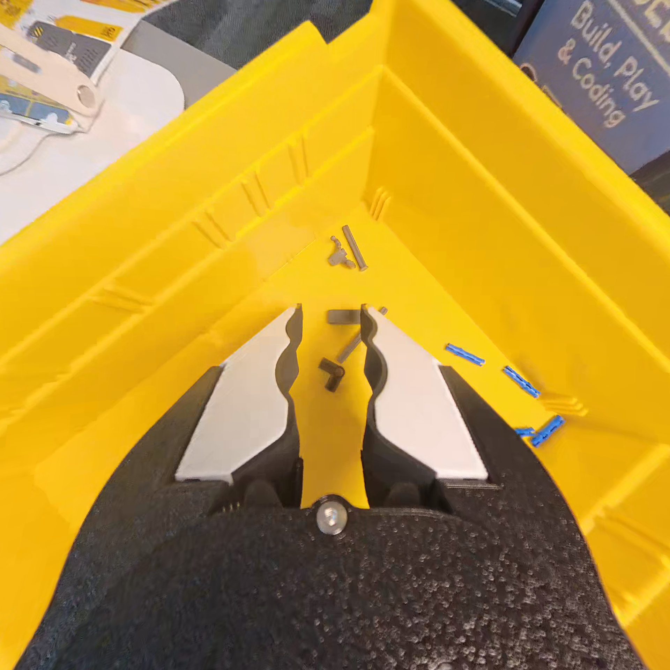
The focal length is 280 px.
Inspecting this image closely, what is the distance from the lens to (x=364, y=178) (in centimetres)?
15.7

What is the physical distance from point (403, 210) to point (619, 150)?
0.085m

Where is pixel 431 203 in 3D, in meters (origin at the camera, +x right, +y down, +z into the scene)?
(0.046, -0.062, 0.134)

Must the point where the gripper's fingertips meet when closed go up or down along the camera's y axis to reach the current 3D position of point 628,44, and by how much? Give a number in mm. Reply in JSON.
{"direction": "up", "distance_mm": 62}

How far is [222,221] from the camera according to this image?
111mm

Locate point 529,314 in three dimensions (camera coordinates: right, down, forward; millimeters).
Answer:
(91, -9, 132)

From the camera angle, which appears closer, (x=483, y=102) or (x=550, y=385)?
(x=483, y=102)

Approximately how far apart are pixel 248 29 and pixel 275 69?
1315mm

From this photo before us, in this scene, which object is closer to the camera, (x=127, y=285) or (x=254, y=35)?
(x=127, y=285)

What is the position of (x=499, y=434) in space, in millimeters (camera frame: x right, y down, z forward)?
(42, 25, 71)

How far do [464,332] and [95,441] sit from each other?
232mm

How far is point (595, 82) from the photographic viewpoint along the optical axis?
3.29 inches

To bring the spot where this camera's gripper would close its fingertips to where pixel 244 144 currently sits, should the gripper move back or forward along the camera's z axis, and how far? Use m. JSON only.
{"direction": "back", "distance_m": 0.059}

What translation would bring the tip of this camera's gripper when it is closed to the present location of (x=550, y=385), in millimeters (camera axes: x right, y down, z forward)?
(119, 42, 3)

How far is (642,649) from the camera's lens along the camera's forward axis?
8.5 cm

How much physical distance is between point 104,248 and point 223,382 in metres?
0.059

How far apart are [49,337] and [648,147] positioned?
0.206 m

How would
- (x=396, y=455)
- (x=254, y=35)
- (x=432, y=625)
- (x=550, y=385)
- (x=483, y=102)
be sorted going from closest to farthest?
(x=432, y=625)
(x=396, y=455)
(x=483, y=102)
(x=550, y=385)
(x=254, y=35)

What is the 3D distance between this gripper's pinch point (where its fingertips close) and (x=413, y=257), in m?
0.065

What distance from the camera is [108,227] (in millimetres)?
86

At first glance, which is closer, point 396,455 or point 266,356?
point 396,455

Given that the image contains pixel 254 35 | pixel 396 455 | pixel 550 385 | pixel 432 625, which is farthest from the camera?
pixel 254 35

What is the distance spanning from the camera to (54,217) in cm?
7.7

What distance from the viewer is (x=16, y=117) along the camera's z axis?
17.8 cm

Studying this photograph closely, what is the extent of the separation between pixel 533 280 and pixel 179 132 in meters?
0.136

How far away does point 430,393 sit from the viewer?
0.274 feet

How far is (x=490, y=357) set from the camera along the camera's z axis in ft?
0.563
